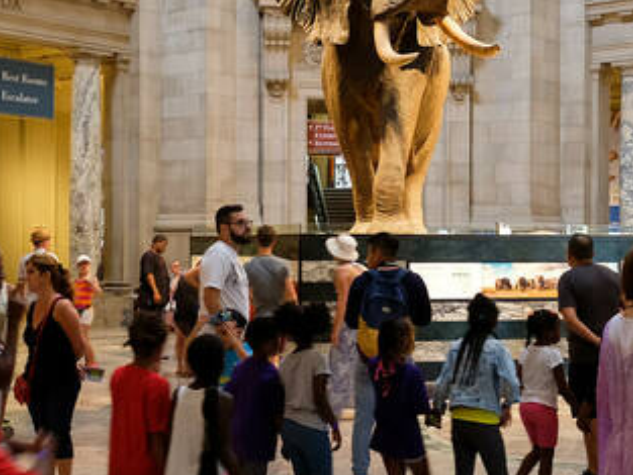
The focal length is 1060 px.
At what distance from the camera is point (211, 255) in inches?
269

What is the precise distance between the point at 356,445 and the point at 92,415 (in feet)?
12.1

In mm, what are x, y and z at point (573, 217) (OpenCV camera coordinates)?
(4943, -391, 20263)

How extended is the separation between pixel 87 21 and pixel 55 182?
7.27m

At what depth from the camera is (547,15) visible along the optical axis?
19.9 meters

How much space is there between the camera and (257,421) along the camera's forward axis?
5.12 meters

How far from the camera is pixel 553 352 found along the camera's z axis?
20.1 ft

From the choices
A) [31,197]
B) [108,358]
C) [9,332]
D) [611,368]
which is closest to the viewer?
[611,368]

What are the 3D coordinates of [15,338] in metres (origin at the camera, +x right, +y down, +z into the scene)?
(-1.27, 0.43, 4.58)

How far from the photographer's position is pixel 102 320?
64.2 feet

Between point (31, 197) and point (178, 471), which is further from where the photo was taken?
point (31, 197)

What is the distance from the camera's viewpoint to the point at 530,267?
10812 millimetres

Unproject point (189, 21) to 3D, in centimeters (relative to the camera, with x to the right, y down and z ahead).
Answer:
(-231, -393, 1937)

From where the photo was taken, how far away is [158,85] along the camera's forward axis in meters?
19.9

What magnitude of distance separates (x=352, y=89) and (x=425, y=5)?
4.57 ft

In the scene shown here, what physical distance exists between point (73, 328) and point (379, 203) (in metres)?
4.75

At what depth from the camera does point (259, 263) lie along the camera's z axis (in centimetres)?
776

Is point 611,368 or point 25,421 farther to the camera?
point 25,421

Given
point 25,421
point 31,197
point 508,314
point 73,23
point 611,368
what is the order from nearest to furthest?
point 611,368 → point 25,421 → point 508,314 → point 73,23 → point 31,197

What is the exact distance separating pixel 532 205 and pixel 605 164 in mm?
2178

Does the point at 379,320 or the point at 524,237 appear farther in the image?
the point at 524,237

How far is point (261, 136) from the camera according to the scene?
64.4 feet

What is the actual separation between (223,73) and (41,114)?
333cm
